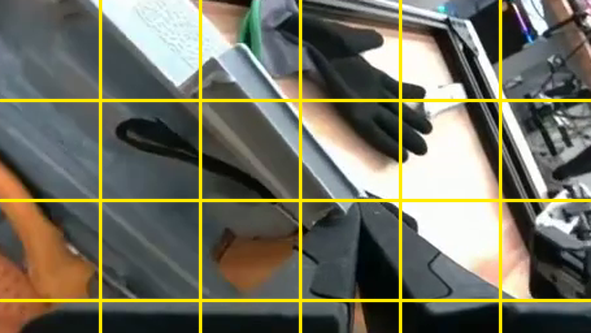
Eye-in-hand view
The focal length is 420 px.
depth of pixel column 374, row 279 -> roughly 8.4 cm
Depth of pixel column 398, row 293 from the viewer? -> roughly 6.8 cm
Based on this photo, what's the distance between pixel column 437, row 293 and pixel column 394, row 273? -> roughly 1.0 cm
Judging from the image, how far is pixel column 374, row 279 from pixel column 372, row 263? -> roughly 0.3 cm
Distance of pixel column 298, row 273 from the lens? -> roughly 6.8 cm
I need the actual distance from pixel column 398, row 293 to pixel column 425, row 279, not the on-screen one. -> roughly 0.6 cm
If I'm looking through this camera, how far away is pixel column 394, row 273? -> roughly 7.0 cm
